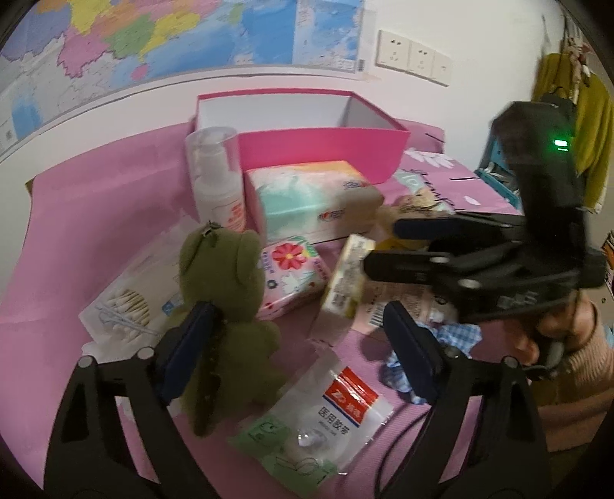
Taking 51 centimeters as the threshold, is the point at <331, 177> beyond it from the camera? No.
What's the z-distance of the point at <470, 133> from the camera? Roughly 56.8 centimeters.
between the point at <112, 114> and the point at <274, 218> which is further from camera The point at <112, 114>.
